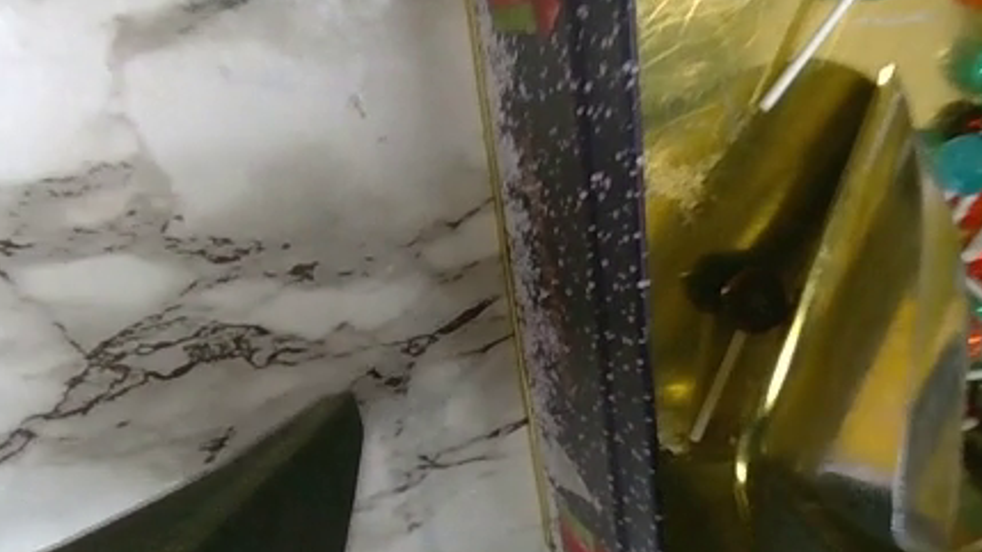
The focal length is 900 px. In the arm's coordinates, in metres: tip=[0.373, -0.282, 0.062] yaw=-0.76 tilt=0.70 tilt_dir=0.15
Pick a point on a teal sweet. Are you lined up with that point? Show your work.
Teal sweet: pixel (969, 161)
Spot straight below the gripper: (466, 403)
Error right in the picture ≈ 0.119 m
Error up in the picture ≈ 0.045 m
Picture right, in the arm's axes = (cos(yaw), sin(yaw)) = (cos(-0.76), sin(-0.76)) = (0.725, -0.689)
Picture up, in the arm's axes = (-sin(yaw), cos(yaw)) = (0.689, 0.725)
Move = error right × picture right + error up × picture up = 0.119 × (0.725, -0.689) + 0.045 × (0.689, 0.725) = (0.117, -0.049) m
New position = tip + move = (0.373, -0.282) + (0.117, -0.049) = (0.490, -0.331) m
Distance to move = √(0.117² + (-0.049)²) = 0.127 m
Lined up (within 0.02 m)? 0.127 ≥ 0.02, so no
